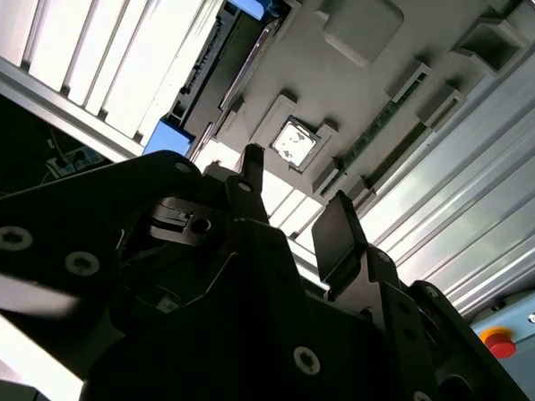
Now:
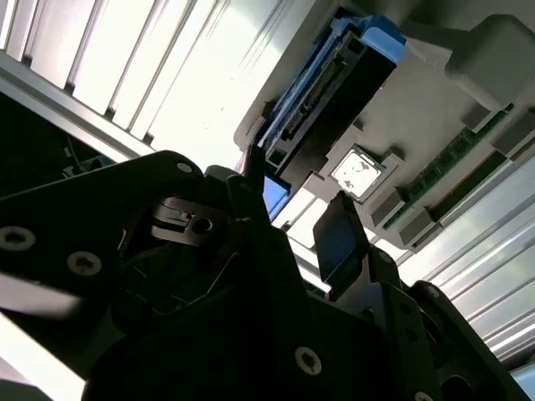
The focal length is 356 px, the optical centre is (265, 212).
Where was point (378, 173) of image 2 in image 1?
[313, 143]
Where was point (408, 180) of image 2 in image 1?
[344, 150]
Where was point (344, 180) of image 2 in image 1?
[283, 150]
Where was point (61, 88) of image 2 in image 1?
[17, 65]
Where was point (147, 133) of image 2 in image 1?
[101, 109]
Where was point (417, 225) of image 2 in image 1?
[353, 193]
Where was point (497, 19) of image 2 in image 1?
out of view
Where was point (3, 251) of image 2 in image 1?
on the gripper
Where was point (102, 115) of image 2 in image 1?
[58, 91]
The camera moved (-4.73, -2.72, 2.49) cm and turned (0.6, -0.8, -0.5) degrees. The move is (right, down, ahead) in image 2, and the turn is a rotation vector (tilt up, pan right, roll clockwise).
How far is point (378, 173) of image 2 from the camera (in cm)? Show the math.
Match in image 1: (313, 143)
Lens distortion: small
Corrected for the turn = (313, 143) rotated by (-0.6, 0.8, 0.5) degrees = (319, 147)
Disparity in x = 319 - 378 = -59 px
Pixels from centre = 319 - 265 = 54 px
Depth = (focal length × move right - pixels from centre × move ahead) / disparity = (356 × (-4.73) - 54 × 2.49) / (-59) = (-1683.88 - 134.46) / (-59) = -1818.34 / (-59) = 30.8 cm
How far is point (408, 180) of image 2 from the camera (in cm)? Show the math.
Match in image 1: (344, 150)
Lens distortion: small
Corrected for the turn = (344, 150) rotated by (-0.6, 0.8, 0.5) degrees = (350, 154)
Disparity in x = 350 - 408 = -58 px
Pixels from centre = 350 - 265 = 85 px
Depth = (focal length × move right - pixels from centre × move ahead) / disparity = (356 × (-4.73) - 85 × 2.49) / (-58) = (-1683.88 - 211.65) / (-58) = -1895.53 / (-58) = 32.7 cm
